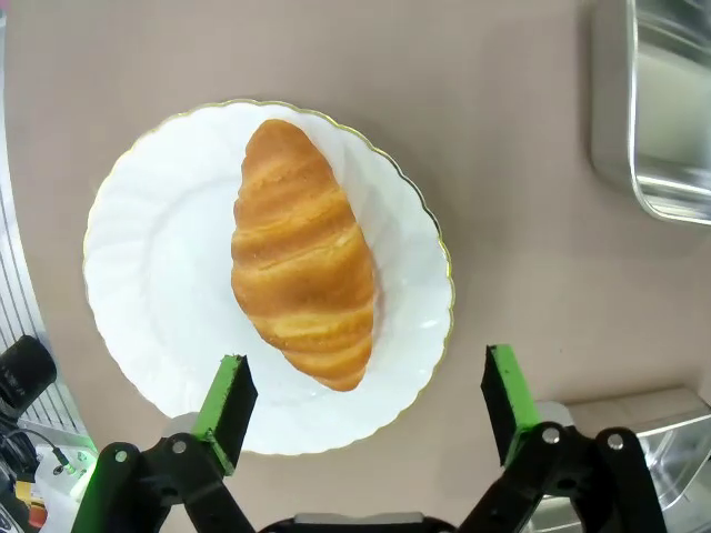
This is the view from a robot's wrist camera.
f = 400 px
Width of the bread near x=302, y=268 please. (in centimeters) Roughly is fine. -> 7
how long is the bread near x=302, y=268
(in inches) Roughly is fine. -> 5
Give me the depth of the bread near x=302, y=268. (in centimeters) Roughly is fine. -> 17
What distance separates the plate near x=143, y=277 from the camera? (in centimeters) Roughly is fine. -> 22
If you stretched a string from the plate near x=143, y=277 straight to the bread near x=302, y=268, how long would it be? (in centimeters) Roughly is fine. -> 12
